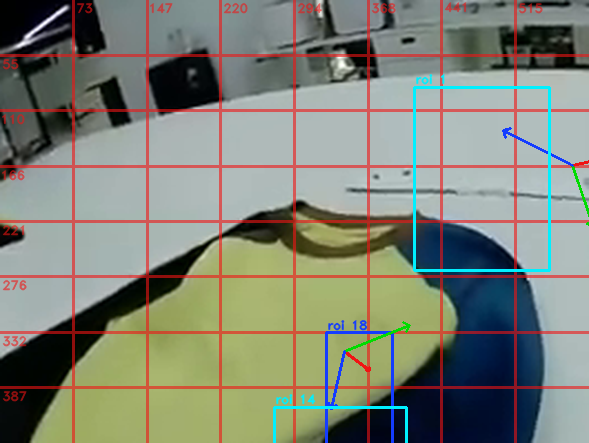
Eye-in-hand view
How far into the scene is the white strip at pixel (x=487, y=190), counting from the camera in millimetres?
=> 434 mm
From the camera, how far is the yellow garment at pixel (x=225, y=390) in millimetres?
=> 272 mm
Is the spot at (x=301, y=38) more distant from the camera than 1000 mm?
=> yes
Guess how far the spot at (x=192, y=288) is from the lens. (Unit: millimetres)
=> 369 mm
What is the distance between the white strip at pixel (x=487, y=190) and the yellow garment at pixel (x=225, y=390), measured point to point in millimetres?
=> 315 mm
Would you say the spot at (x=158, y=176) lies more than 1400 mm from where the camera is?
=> no
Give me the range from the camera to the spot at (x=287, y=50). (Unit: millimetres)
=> 2526 mm
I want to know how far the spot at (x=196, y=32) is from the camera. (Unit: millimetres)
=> 2663 mm
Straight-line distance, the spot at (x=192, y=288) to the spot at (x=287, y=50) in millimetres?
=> 2387 mm
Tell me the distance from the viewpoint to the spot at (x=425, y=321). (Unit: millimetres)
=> 270 mm
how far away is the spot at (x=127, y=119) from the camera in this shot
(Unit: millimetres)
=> 3342 mm
